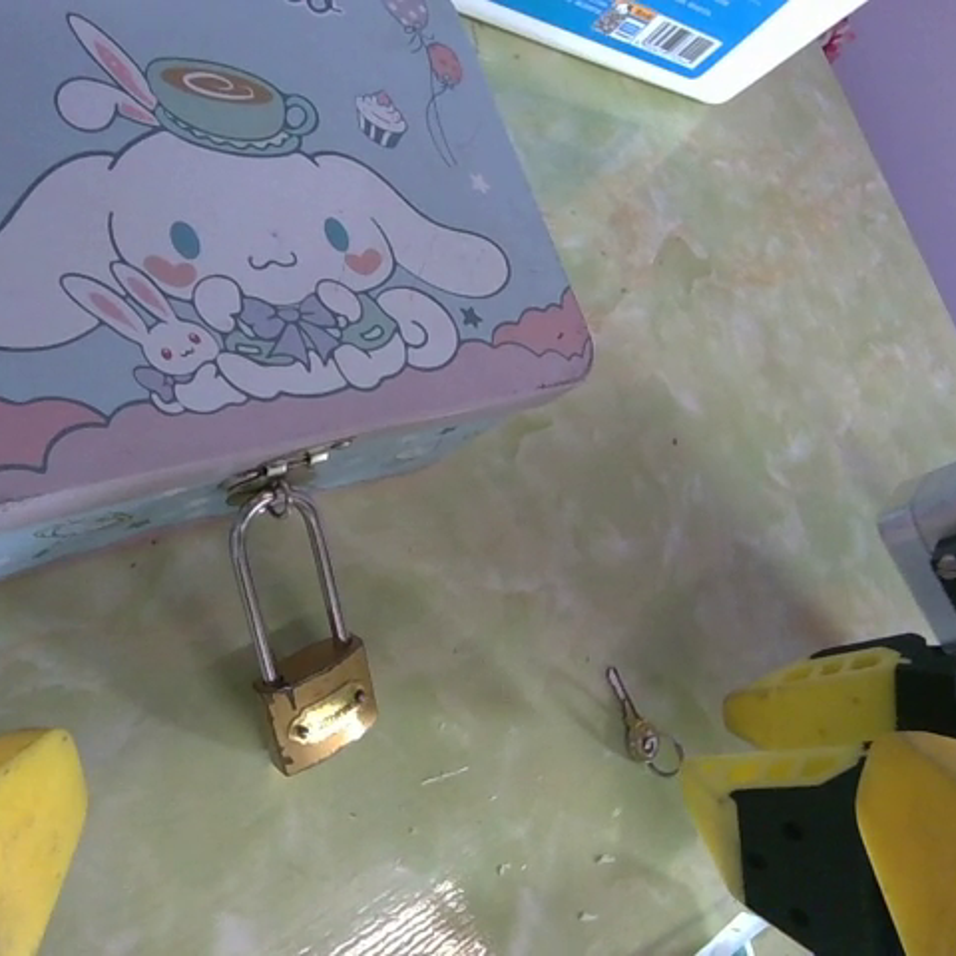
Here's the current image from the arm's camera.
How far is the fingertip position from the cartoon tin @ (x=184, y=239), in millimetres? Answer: 111mm
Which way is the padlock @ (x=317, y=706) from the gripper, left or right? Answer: left
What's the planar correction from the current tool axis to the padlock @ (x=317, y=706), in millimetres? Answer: 38mm to the left; 73mm down
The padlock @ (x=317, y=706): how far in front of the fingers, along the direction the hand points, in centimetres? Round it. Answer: 7cm
